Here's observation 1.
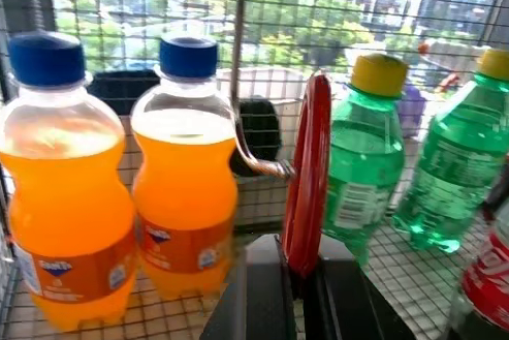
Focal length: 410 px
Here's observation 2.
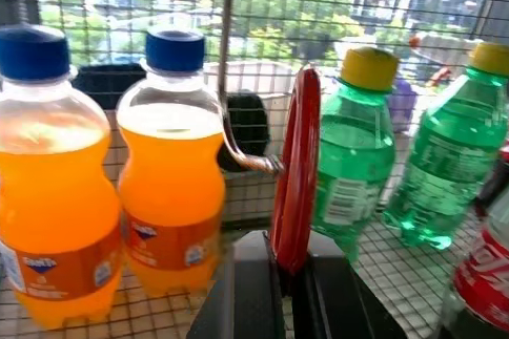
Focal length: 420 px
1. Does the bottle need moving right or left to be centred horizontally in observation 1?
left
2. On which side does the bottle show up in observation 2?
right
